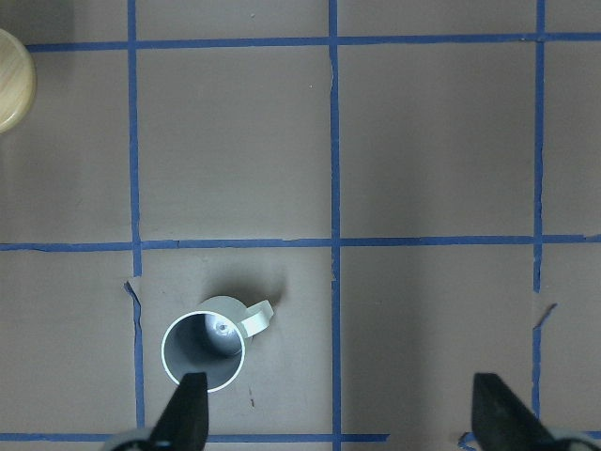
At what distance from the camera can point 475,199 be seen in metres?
0.518

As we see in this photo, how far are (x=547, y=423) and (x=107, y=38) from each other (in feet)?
2.313

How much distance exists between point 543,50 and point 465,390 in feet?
1.364

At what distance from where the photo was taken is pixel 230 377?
17.68 inches

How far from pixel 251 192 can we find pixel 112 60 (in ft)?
0.749

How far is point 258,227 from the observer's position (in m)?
0.524

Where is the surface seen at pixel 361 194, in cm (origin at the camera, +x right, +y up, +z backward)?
(6.8, 3.7, -52.0)

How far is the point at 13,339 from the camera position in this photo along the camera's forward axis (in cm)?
53.3

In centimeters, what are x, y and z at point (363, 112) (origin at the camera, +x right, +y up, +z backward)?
(7.0, 13.4, -51.6)

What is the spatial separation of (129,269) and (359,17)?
1.339ft

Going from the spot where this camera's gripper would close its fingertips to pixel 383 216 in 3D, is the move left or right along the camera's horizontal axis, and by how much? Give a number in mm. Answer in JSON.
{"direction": "right", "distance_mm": 83}

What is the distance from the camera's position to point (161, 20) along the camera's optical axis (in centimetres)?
51.6

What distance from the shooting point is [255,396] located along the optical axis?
532 mm

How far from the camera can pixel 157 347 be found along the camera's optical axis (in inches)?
20.95

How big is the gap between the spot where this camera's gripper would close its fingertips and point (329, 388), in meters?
0.396

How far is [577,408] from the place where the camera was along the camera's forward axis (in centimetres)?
52.6

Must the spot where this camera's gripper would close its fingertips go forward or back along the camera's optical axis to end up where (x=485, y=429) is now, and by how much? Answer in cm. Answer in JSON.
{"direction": "back", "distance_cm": 2.5}

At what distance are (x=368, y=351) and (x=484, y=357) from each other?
14.0 cm

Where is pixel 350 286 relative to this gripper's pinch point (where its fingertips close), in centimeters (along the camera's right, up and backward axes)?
(4.4, -1.6, -36.4)

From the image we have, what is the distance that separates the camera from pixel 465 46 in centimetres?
51.1

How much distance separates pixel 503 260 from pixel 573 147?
157 mm

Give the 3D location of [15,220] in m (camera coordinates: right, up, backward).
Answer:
(-0.353, 0.005, -0.528)
